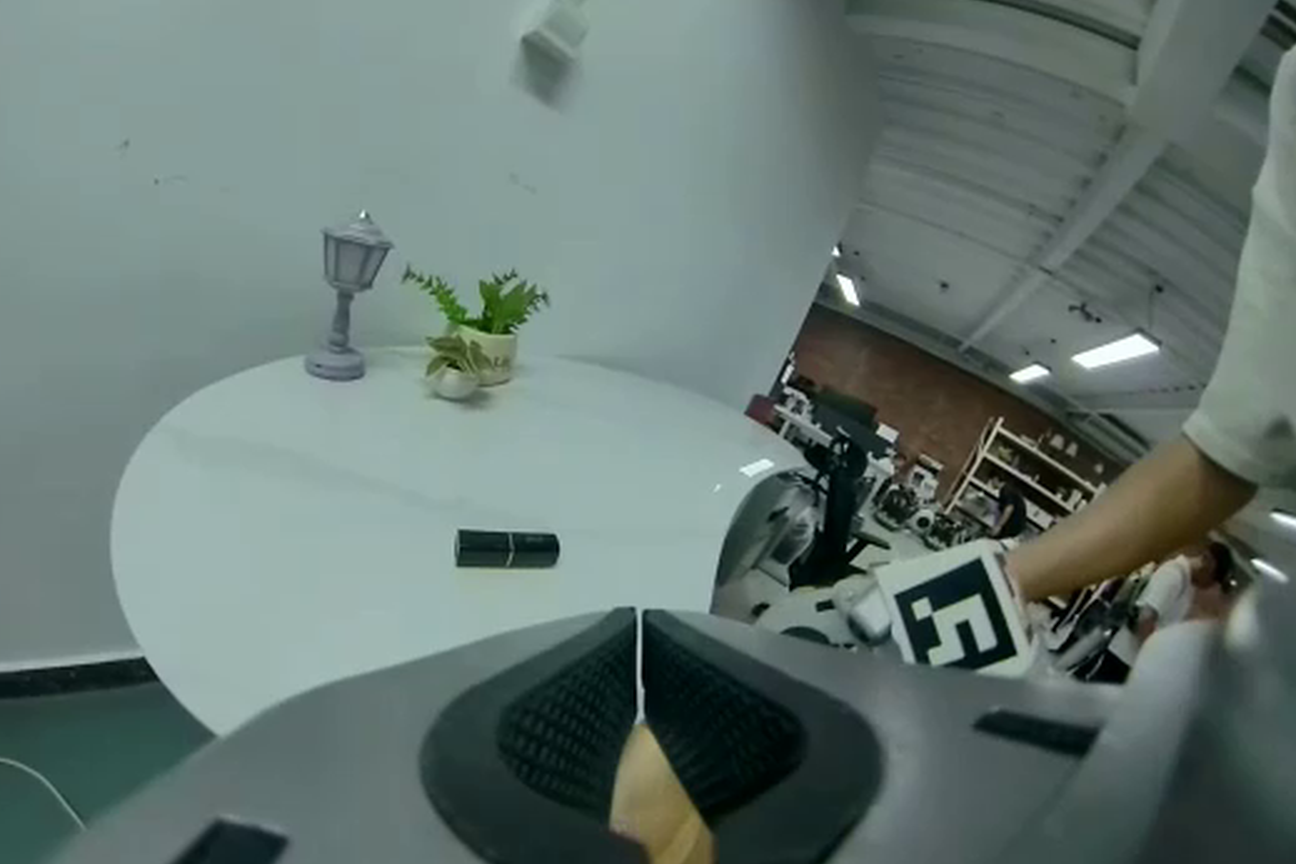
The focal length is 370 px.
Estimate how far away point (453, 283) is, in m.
0.597
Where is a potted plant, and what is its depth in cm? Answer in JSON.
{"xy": [478, 335], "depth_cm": 50.1}
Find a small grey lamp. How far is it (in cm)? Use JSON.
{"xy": [355, 258], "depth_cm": 33.3}
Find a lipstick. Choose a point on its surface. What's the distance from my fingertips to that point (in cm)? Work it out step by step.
Where the fingertips would meet: pixel (666, 598), depth ≈ 11.0 cm
Lipstick: pixel (508, 548), depth ≈ 24.9 cm
Ahead = object depth - fingertip depth = 24.9 - 11.0 = 13.9 cm
Right of the fingertips ≈ -10.1 cm
Down from the fingertips ≈ 3.3 cm
Distance = sqrt(ahead^2 + right^2 + down^2) = sqrt(13.9^2 + (-10.1)^2 + 3.3^2) = 17.5 cm
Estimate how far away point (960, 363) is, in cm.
434.4
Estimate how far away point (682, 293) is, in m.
1.122
